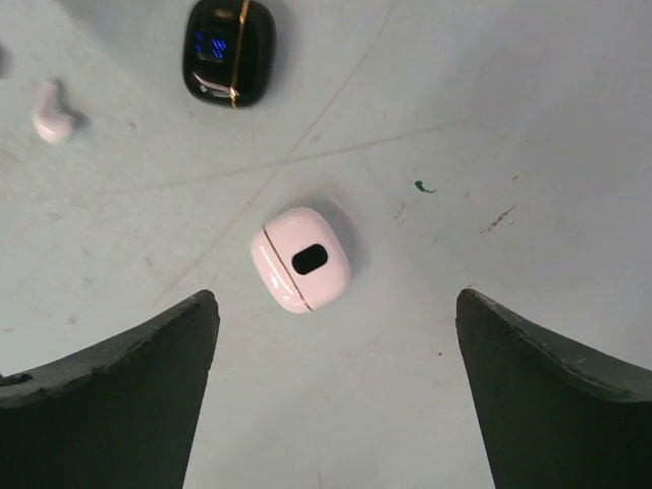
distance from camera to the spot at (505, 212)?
9.6 in.
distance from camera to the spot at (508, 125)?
9.3 in.
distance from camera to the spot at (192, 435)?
4.9 in.
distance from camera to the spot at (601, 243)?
9.7 in.
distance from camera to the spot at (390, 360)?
10.2 in.
